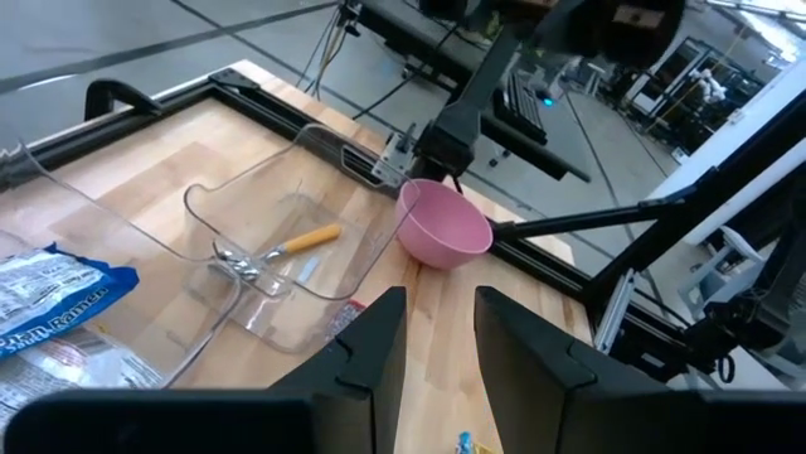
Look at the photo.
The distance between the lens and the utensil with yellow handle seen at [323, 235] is 526 mm.
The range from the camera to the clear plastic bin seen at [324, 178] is 627 mm.
